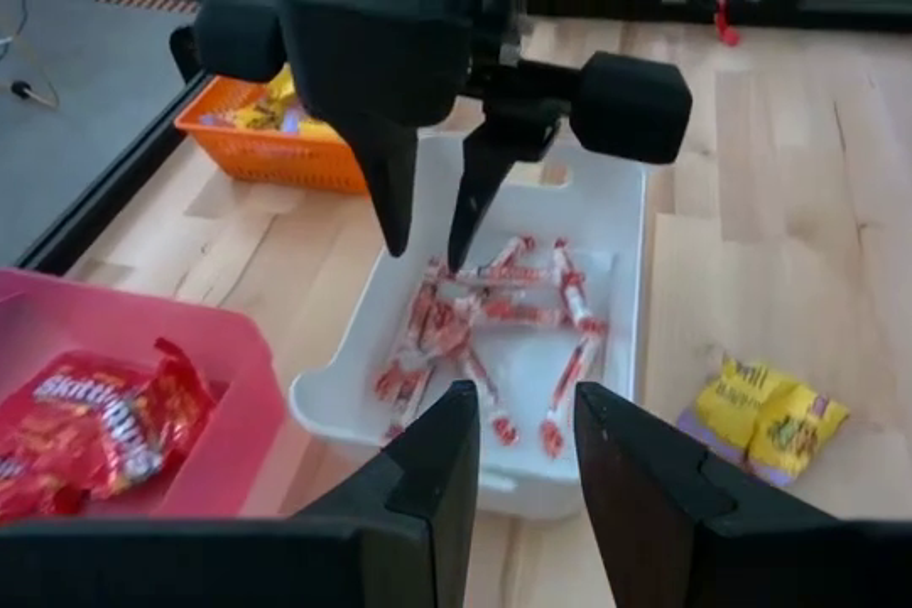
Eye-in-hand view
Question: In a straight line, how far is the pink bin seen at column 34, row 328 from the fingertips?
(1) 35.0 cm
(2) 18.9 cm
(3) 65.0 cm
(4) 120.7 cm
Answer: 1

Question: Is the shiny red packets seen at column 76, row 414 leftward or rightward of the gripper?
(1) right
(2) left
Answer: 2

Question: Could you tell me how far to the left or right the yellow packets seen at column 769, row 423 is from the fingers?
(1) 13.1 cm right
(2) 13.1 cm left
Answer: 1

Question: in gripper frame, up/down to the shiny red packets seen at column 76, row 414?
(1) 10.1 cm up
(2) 10.1 cm down
Answer: 2

